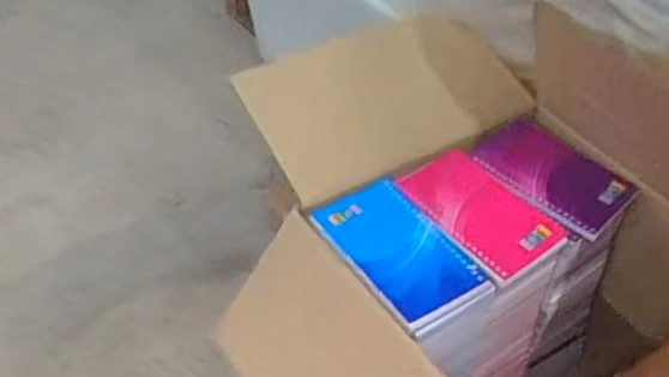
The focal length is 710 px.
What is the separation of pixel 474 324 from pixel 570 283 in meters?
0.128

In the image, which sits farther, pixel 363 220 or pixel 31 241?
pixel 31 241

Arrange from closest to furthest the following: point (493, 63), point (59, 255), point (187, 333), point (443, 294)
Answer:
point (443, 294)
point (493, 63)
point (187, 333)
point (59, 255)

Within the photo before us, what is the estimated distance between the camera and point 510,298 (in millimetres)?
575

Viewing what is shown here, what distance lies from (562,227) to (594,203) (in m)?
0.043

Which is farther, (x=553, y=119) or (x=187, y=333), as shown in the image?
(x=187, y=333)

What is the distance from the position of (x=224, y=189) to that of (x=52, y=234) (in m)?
0.430

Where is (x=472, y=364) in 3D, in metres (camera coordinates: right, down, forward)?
(0.117, 0.148, 0.599)

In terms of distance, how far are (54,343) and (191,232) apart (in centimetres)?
43.4

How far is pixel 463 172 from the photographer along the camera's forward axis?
640mm

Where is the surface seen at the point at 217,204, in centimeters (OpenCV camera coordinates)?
(-29.1, 4.0, 176.3)

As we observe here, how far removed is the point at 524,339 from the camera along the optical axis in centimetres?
63.9

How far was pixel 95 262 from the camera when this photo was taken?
171.7 cm

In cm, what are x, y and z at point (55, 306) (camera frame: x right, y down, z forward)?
(-59.4, 25.2, 151.2)

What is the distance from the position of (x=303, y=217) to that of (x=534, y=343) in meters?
0.256

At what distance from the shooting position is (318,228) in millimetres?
578

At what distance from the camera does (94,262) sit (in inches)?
67.55

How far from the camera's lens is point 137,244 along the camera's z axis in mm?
1746

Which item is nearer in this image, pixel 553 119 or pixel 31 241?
pixel 553 119

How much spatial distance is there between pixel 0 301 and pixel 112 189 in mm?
368

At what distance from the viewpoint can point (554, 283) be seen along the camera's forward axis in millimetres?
618

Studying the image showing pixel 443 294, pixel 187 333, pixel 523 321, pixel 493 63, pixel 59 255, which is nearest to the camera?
pixel 443 294

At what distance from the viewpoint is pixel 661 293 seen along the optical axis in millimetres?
651
